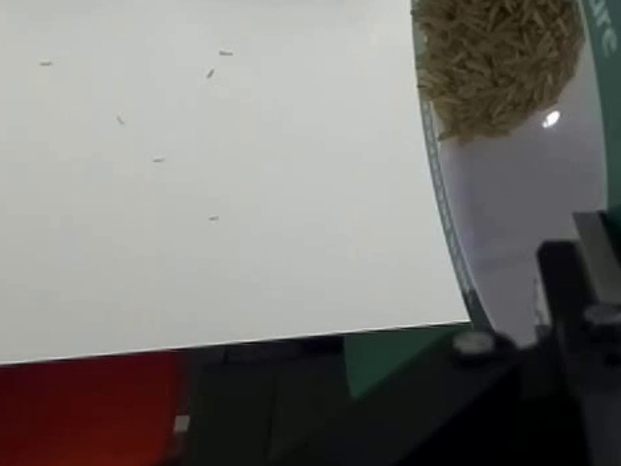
If you measured straight from the point at (158, 226) to the point at (345, 175) with a ruler, what would you get (cm)? Reply in plain English.
Just about 14.5 centimetres.
how far between the point at (604, 341) and the point at (317, 5)
Use cm. Reply in plain English.
approx 40.8 centimetres
How far from the camera would you say the point at (409, 420) is (cm)? Reply in plain English.
Around 10.8 centimetres.
Which is closest to the camera between the point at (136, 276) and the point at (345, 175)? Reply in plain English.
I'd say the point at (345, 175).
By how much does the camera's distance to the point at (397, 140) exceed its distance to the point at (317, 5) (cm)? Reply in plain English.
Around 7.7 centimetres, I think.
farther from camera: the point at (158, 226) or the point at (604, 341)? Reply in plain English.
The point at (158, 226) is further away.
